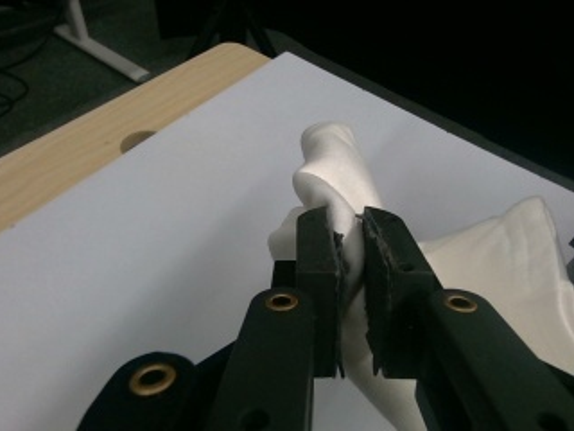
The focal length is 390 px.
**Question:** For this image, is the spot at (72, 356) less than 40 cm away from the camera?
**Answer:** Yes.

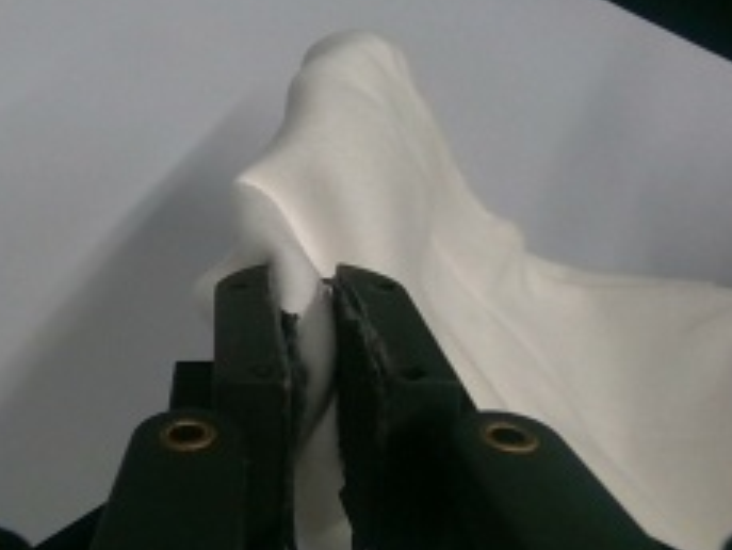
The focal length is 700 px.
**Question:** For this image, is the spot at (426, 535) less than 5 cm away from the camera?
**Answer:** No.

